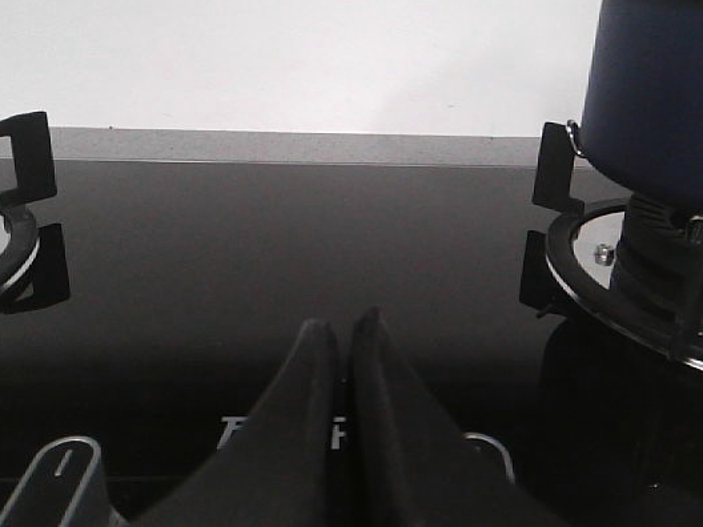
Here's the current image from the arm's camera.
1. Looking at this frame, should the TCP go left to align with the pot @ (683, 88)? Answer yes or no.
No
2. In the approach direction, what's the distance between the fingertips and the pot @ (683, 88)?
14.9 cm
